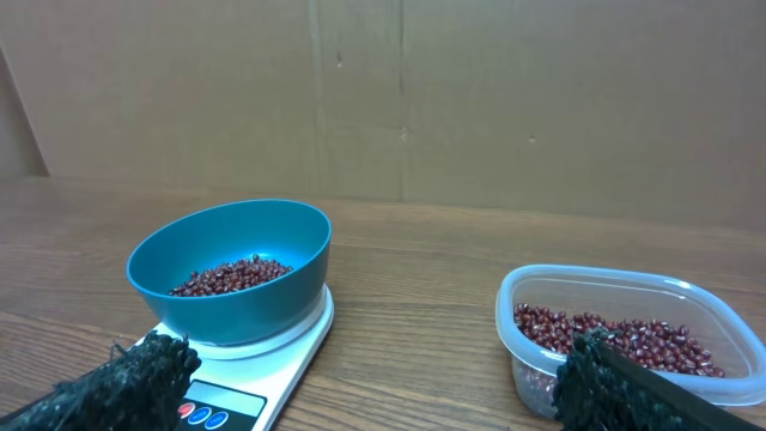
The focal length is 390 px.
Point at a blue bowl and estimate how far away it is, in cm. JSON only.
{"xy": [278, 229], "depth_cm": 40.7}
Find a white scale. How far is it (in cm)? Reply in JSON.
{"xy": [245, 377], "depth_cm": 29.8}
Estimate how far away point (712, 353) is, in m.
0.274
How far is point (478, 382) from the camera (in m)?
0.313
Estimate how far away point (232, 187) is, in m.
0.739
